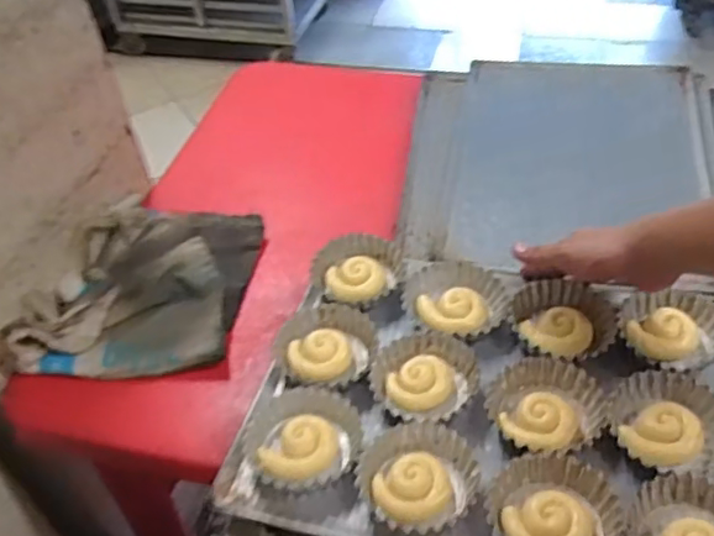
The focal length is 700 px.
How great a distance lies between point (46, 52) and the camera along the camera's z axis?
783 mm

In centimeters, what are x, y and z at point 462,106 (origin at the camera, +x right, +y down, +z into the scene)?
(16.1, -24.6, 107.5)

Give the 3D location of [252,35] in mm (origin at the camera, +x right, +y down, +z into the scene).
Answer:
(-408, -910, 2754)

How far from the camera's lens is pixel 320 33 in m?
2.778

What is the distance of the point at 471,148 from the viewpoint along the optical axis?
0.996m

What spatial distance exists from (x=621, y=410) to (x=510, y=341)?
0.120 meters

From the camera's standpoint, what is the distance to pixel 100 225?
2.944ft

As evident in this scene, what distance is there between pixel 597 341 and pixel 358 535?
0.965 feet

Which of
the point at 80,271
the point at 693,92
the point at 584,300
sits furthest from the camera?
the point at 693,92

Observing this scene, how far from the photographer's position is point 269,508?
0.581m

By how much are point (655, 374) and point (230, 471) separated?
379 millimetres

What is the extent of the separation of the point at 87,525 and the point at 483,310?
2.262ft

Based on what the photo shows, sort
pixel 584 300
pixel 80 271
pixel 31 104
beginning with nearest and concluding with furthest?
pixel 584 300 < pixel 31 104 < pixel 80 271

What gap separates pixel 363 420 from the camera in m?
0.640

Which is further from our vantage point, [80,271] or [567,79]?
[567,79]

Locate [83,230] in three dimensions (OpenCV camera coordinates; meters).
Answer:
(-0.341, -0.047, 0.878)

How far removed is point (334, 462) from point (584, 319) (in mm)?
274

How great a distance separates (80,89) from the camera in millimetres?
849

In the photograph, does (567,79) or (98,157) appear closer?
(98,157)

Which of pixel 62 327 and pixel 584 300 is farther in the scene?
pixel 62 327

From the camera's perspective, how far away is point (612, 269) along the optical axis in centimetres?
59.6

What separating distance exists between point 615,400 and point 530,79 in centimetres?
63.3

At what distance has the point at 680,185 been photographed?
2.893 ft
